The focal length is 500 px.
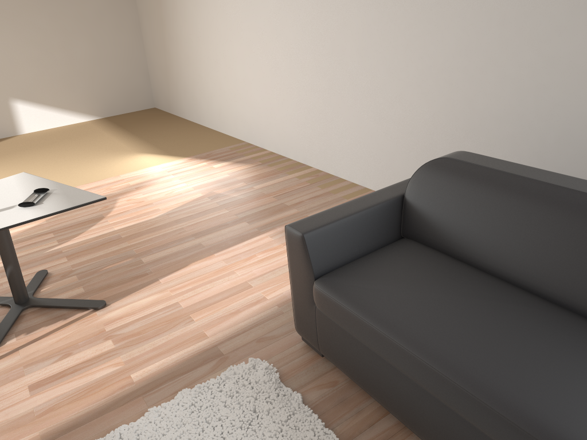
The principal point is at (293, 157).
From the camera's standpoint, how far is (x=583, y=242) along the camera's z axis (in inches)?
72.0

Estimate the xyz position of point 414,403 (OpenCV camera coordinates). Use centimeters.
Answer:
(44, 89, 182)

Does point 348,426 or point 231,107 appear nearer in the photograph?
point 348,426

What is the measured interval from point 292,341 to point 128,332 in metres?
0.90

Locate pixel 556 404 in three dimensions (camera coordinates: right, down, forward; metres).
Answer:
(0.75, 0.71, 1.45)

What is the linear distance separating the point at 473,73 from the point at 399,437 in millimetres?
2165

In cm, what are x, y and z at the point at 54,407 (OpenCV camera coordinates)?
(-107, 112, 225)

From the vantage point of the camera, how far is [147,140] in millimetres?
6580

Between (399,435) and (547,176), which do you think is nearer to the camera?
(399,435)

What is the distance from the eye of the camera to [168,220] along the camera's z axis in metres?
4.07

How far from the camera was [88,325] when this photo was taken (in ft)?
9.24

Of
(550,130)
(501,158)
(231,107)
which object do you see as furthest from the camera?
(231,107)

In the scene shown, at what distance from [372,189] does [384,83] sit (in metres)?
0.95

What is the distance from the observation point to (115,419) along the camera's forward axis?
2155 millimetres

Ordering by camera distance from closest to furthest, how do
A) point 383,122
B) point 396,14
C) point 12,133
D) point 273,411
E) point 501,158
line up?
point 273,411
point 501,158
point 396,14
point 383,122
point 12,133

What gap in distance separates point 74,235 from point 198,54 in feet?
10.9

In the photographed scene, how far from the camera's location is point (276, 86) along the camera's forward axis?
5196mm

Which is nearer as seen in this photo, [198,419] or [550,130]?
[198,419]

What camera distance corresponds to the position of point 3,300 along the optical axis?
311 cm

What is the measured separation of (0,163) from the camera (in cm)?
614

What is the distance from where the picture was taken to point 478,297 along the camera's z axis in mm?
1952

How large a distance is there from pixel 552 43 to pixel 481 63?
0.46 m

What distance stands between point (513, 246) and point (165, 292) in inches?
79.4
